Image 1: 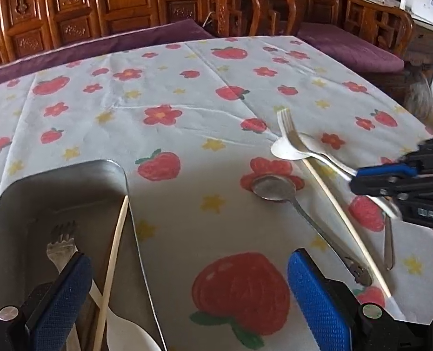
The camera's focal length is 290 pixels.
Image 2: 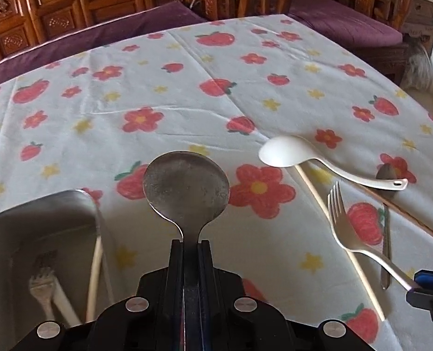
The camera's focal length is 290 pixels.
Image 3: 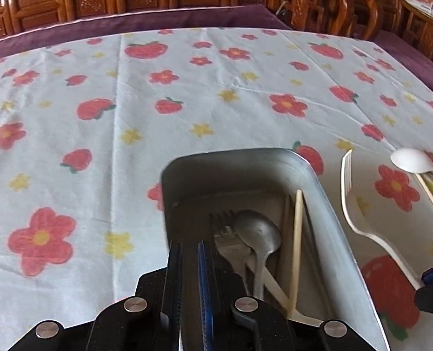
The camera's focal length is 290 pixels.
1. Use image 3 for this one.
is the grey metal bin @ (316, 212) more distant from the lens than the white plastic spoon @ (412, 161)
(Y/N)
N.
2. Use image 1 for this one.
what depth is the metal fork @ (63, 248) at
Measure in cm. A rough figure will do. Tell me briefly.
The depth of the metal fork @ (63, 248) is 21 centimeters.
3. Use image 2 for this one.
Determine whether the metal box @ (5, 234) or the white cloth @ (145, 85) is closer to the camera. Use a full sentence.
For the metal box @ (5, 234) versus the white cloth @ (145, 85), closer to the camera is the metal box.
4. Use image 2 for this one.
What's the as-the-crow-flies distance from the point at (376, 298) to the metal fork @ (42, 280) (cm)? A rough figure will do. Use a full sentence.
Taking depth into account, the point at (376, 298) and the metal fork @ (42, 280) are 29 centimeters apart.
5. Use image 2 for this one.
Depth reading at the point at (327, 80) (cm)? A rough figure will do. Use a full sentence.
Seen from the camera, the point at (327, 80) lies at a depth of 43 centimeters.
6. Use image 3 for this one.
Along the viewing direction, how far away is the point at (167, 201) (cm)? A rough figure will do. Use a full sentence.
From where the picture was taken, the point at (167, 201) is about 23 centimeters away.
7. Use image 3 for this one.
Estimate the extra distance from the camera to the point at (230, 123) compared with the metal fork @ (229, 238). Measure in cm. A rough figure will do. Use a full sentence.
The front-to-back separation from the metal fork @ (229, 238) back to the point at (230, 123) is 11 centimeters.
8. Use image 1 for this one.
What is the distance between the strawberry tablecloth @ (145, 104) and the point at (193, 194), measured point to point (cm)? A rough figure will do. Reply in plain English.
Straight-line distance, the strawberry tablecloth @ (145, 104) to the point at (193, 194): 20 centimeters.
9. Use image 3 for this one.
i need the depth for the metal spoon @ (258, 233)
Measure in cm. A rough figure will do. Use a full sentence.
The metal spoon @ (258, 233) appears at a camera distance of 23 centimeters.
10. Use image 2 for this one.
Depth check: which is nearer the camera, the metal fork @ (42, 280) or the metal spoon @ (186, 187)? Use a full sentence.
Of the metal fork @ (42, 280) and the metal spoon @ (186, 187), the shallower in depth is the metal spoon.
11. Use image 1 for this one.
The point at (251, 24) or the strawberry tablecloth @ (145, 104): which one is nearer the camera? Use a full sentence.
From the camera's viewpoint, the closer of the point at (251, 24) and the strawberry tablecloth @ (145, 104) is the strawberry tablecloth @ (145, 104).
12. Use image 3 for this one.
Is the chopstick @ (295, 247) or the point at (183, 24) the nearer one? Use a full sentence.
Of the chopstick @ (295, 247) and the point at (183, 24), the one in front from the camera's view is the chopstick @ (295, 247).
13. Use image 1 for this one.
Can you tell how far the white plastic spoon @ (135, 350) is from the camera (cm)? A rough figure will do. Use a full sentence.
The white plastic spoon @ (135, 350) appears at a camera distance of 16 centimeters.
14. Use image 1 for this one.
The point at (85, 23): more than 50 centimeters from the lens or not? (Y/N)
Y.
